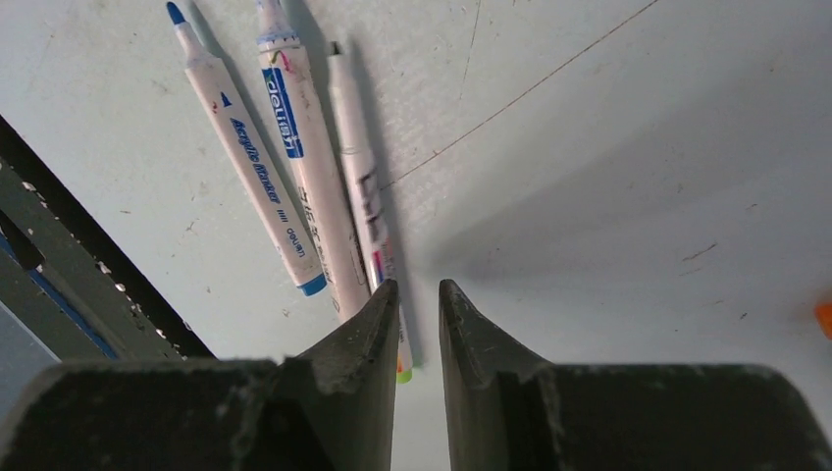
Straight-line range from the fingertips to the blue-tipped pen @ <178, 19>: 12 cm.
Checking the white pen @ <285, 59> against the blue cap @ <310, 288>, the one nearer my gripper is the blue cap.
